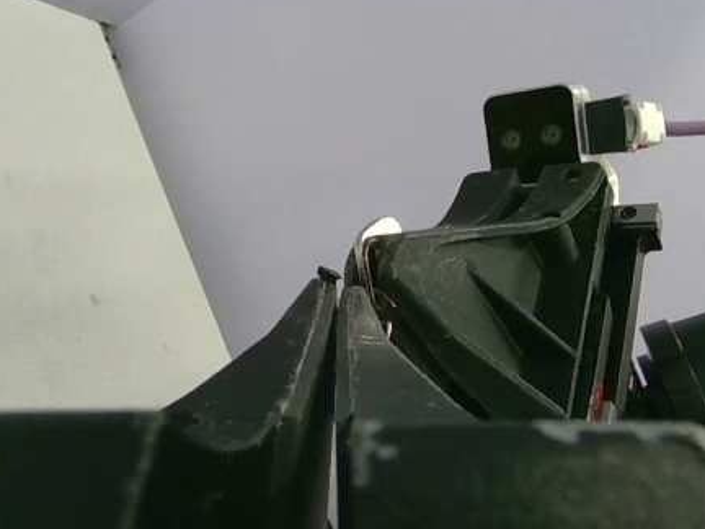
Operator: So how far away from us is the point at (474, 327) in this picture? Measure in cm.
Robot: 17.8 cm.
Operator: So how far away from us is the point at (560, 320) in this picture? Measure in cm.
Robot: 20.3 cm.
Operator: So how far away from us is the point at (312, 139) in this picture? Measure in cm.
Robot: 81.2 cm.
Operator: So how far away from us is the point at (629, 309) in this picture? Measure in cm.
Robot: 21.7 cm.
Operator: So how far away from us is the point at (534, 280) in this picture? Measure in cm.
Robot: 21.0 cm.
Operator: So how far away from us is the point at (470, 355) in this picture? Measure in cm.
Robot: 16.9 cm.
Operator: Compute the depth of the point at (671, 75) in camera coordinates. Measure in cm.
Robot: 66.2 cm.
